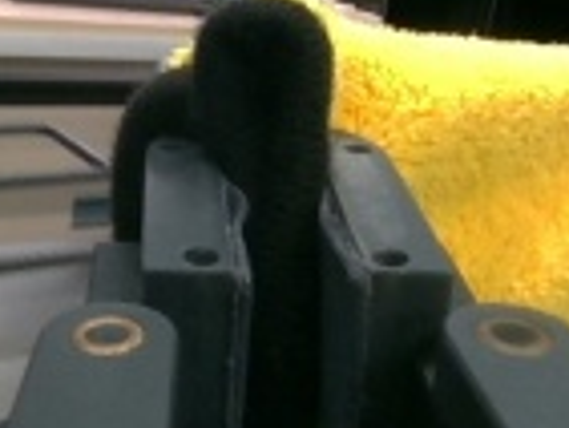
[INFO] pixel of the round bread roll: not in frame
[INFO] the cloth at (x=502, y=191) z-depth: 16 cm
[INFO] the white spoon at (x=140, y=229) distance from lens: not in this picture
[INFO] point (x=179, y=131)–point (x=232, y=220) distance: 2 cm
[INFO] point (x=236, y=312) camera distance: 8 cm
